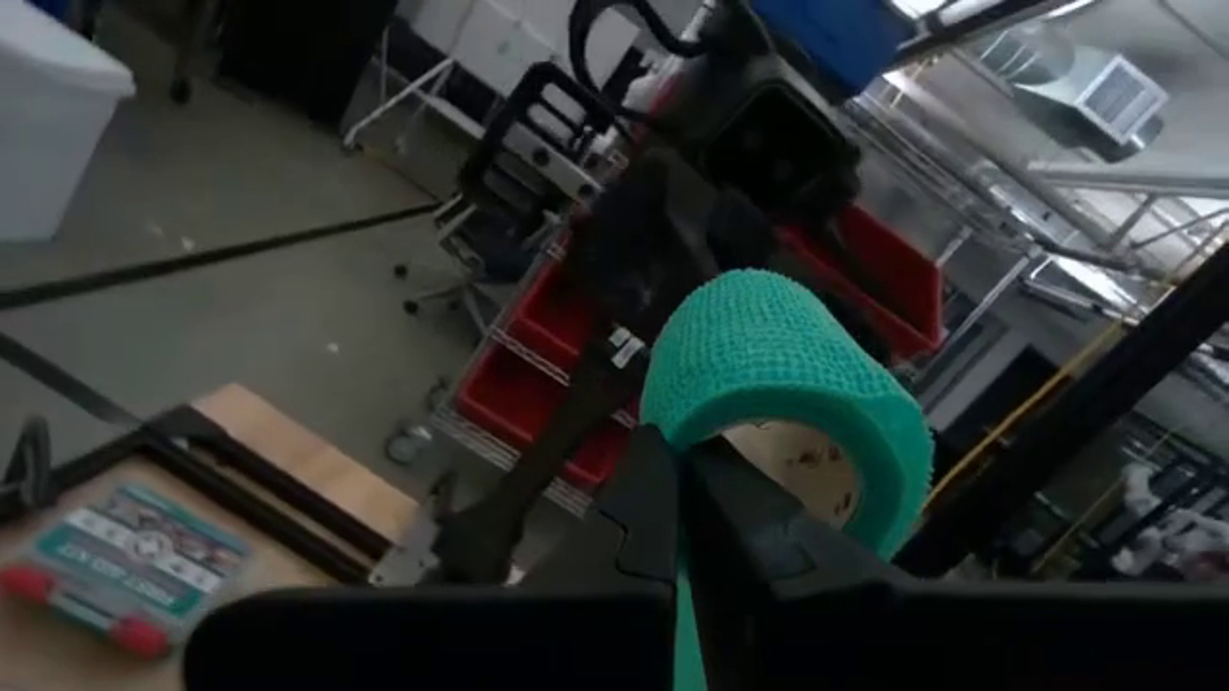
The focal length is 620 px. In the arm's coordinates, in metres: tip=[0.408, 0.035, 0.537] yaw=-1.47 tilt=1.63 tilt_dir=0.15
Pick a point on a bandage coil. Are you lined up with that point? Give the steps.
Bandage coil: pixel (788, 384)
Spot straight below the gripper: (675, 459)
Offset right in the image ≈ 0.006 m
Offset up in the image ≈ -0.005 m (measured parallel to the ground, though from here the point appears above the landing spot)
Image right, in the arm's axes = (cos(yaw), sin(yaw)) = (cos(-1.47), sin(-1.47)) = (0.101, -0.995)
Image up, in the arm's axes = (-sin(yaw), cos(yaw)) = (0.995, 0.101)
Move = offset right × image right + offset up × image up = 0.006 × (0.101, -0.995) + (-0.005) × (0.995, 0.101) = (-0.004, -0.006) m
Target = tip + move = (0.408, 0.035) + (-0.004, -0.006) = (0.404, 0.029) m
Length of the move = √((-0.004)² + (-0.006)²) = 0.007 m
Lined up (within 0.02 m)? 0.007 < 0.02, so yes
